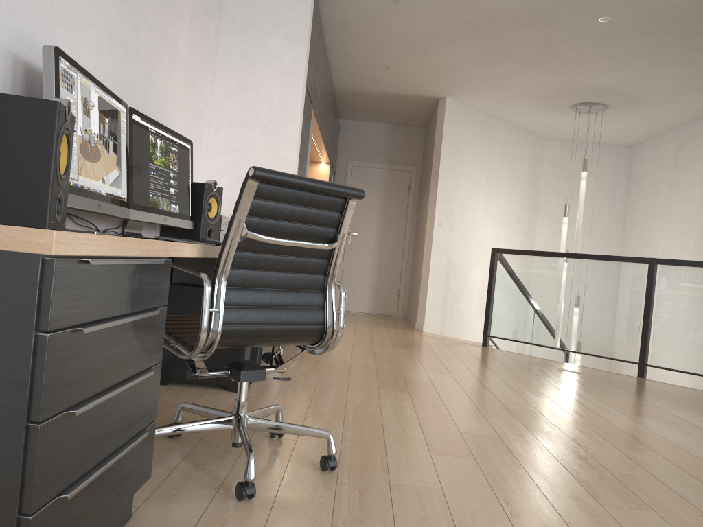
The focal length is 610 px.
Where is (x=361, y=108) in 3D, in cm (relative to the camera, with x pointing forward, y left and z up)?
(783, -13, 200)

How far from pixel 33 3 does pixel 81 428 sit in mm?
1430

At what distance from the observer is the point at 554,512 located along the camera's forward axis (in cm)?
196

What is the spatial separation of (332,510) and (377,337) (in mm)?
4272

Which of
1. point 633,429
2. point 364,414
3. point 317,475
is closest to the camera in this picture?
point 317,475

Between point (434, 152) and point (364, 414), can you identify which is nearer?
point (364, 414)

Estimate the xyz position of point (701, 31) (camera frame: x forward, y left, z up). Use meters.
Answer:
(4.56, -2.63, 1.74)

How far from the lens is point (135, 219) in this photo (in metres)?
2.53

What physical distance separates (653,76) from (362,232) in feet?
13.7

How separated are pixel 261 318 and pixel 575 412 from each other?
7.52 ft

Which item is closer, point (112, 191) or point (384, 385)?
point (112, 191)

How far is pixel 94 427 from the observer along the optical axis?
1233 millimetres

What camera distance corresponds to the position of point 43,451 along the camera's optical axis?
3.39 ft

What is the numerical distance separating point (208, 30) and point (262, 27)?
1.25ft

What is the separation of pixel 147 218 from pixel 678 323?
4228 millimetres

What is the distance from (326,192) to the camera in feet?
6.45

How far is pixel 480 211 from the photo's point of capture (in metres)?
7.58

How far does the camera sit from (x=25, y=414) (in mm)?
1006

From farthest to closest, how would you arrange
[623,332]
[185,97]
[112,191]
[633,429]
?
[623,332]
[185,97]
[633,429]
[112,191]

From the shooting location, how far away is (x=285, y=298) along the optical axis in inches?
80.5

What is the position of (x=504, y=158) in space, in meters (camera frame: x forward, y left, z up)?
(7.86, -1.97, 1.35)

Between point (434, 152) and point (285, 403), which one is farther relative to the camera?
point (434, 152)

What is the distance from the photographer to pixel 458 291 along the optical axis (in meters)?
7.39
